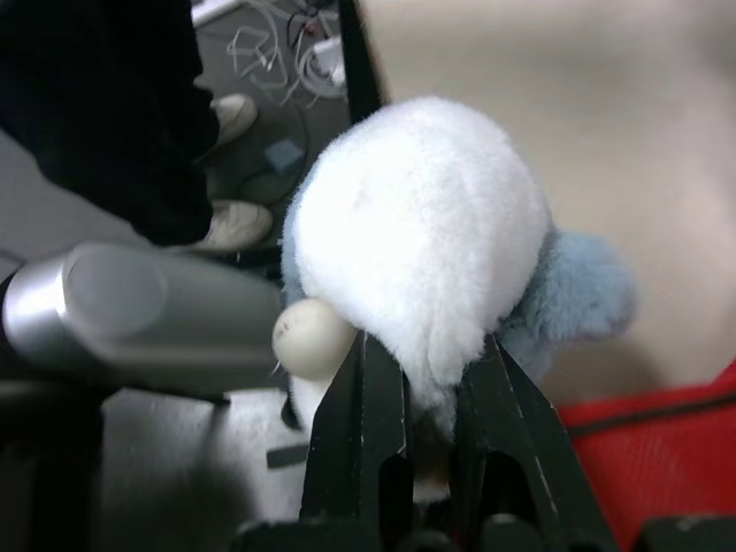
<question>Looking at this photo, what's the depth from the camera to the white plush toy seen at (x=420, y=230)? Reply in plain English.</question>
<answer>Relative to the camera, the white plush toy seen at (x=420, y=230) sits at a depth of 72 millimetres.</answer>
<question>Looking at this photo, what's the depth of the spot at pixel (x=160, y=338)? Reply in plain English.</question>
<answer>Relative to the camera, the spot at pixel (x=160, y=338) sits at a depth of 289 millimetres.</answer>
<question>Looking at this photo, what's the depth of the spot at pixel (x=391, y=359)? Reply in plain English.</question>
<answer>Relative to the camera, the spot at pixel (x=391, y=359) sits at a depth of 74 millimetres.</answer>
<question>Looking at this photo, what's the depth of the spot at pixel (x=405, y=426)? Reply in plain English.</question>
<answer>Relative to the camera, the spot at pixel (x=405, y=426) sits at a depth of 64 millimetres.</answer>
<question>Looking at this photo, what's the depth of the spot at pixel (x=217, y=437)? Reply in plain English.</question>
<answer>Relative to the camera, the spot at pixel (x=217, y=437) sits at a depth of 912 millimetres.</answer>
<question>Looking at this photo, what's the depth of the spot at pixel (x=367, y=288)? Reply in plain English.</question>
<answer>Relative to the camera, the spot at pixel (x=367, y=288) sits at a depth of 75 millimetres.</answer>
